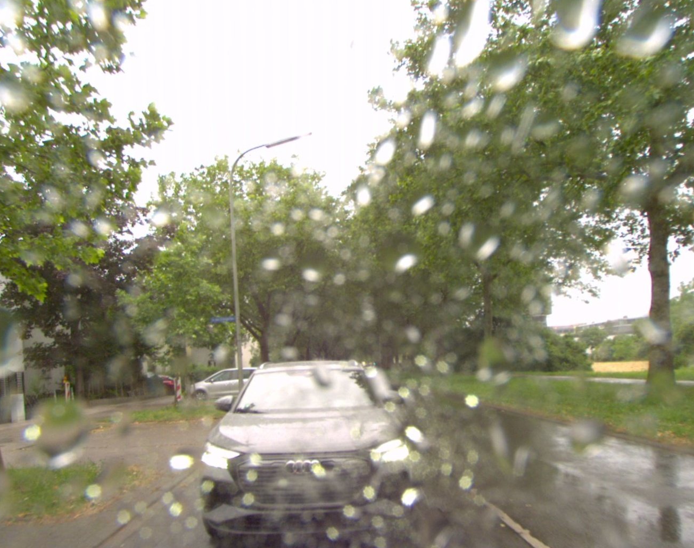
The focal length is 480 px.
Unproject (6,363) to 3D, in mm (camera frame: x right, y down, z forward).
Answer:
(-15637, 4039, 21342)

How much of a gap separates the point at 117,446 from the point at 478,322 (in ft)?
162

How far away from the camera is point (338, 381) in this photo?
534 centimetres

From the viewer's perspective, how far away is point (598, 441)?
9369 mm

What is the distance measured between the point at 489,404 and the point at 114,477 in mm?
13360

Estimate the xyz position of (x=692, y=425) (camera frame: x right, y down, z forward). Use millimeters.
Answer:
(6559, 2862, 9028)

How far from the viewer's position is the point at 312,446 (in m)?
3.79

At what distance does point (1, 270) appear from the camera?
6640 millimetres

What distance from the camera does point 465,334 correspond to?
6091 centimetres

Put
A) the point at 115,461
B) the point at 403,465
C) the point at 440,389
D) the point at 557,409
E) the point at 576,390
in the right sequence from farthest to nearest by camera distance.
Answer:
the point at 440,389 > the point at 576,390 > the point at 557,409 > the point at 115,461 > the point at 403,465

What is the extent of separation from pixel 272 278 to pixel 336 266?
4.76 meters

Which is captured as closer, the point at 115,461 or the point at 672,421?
the point at 115,461

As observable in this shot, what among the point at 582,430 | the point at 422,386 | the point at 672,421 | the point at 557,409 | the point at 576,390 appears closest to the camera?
the point at 672,421

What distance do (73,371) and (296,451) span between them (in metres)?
25.1

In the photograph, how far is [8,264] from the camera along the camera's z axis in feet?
26.6

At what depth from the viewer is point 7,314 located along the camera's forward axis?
793 inches

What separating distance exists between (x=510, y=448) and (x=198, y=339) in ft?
34.0

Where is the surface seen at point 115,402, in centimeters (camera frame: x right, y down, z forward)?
(-1191, 649, 2371)

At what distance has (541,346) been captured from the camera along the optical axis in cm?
5110

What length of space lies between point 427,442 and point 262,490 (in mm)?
7044

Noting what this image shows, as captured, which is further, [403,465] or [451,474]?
[451,474]

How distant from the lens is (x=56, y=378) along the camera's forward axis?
26815mm

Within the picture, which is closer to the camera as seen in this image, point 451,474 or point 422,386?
point 451,474
